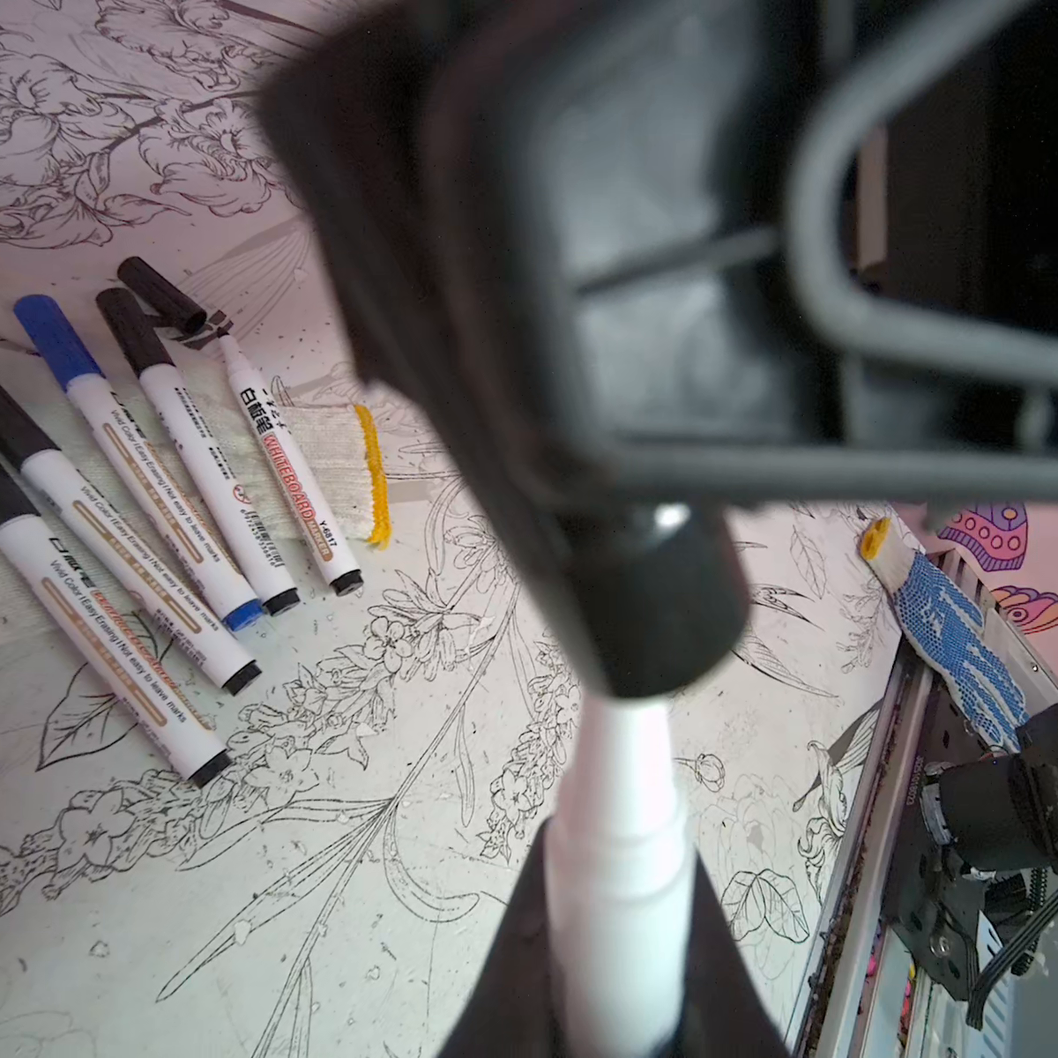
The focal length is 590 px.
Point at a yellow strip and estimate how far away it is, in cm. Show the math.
Pixel: (371, 435)
Edges: (367, 410), (379, 546)
Span in pixels = sqrt((379 - 367)^2 + (546 - 410)^2) = 137 px
Real span ≈ 6.6 cm
Distance from the camera = focal length * real span / span in pixels = 590 * 6.6 / 137 = 28.4 cm
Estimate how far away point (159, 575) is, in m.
0.212
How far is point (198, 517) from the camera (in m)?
0.230
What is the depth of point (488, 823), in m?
0.256
